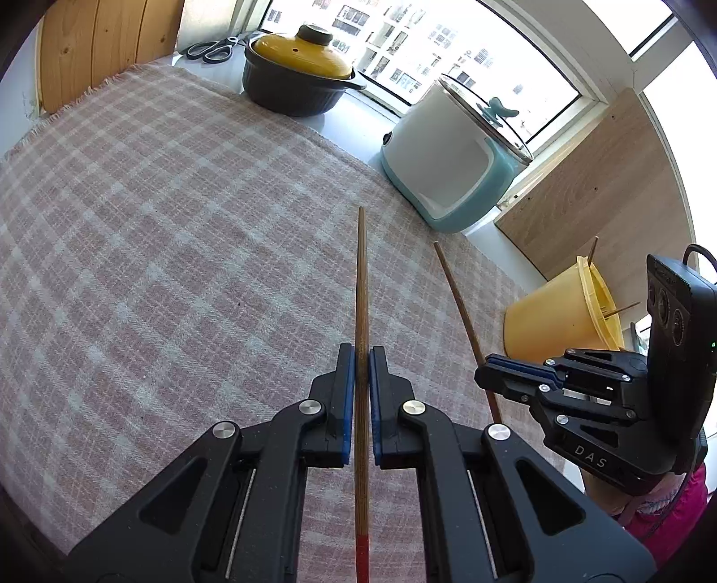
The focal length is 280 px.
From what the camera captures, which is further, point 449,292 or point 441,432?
point 449,292

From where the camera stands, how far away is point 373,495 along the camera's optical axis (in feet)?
0.55

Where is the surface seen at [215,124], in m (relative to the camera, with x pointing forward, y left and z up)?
(0.250, 0.167, 0.184)

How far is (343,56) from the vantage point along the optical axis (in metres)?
0.30

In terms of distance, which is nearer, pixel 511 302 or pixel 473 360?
pixel 473 360

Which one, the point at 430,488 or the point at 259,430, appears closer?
the point at 430,488

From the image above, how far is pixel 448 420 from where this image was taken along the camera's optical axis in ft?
0.23

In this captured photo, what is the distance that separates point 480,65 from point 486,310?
1.482 feet

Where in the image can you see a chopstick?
(360,287)

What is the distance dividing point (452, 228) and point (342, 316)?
0.548 ft

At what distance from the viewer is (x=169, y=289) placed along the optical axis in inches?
6.59

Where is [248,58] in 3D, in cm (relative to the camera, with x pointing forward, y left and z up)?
(23.8, 13.8, 27.9)

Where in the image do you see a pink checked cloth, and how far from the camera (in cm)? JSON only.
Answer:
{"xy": [157, 233], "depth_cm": 17.6}

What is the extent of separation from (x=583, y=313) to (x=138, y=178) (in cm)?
45.8

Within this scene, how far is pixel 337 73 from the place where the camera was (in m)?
0.28

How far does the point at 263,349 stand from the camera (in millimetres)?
186

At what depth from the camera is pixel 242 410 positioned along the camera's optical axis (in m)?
0.16

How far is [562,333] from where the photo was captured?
0.801 ft

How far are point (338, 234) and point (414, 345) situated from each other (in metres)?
0.13

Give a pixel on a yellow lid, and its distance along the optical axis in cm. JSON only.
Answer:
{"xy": [299, 56], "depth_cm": 24.3}

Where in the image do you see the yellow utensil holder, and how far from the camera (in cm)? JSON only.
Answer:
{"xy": [556, 314], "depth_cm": 25.4}
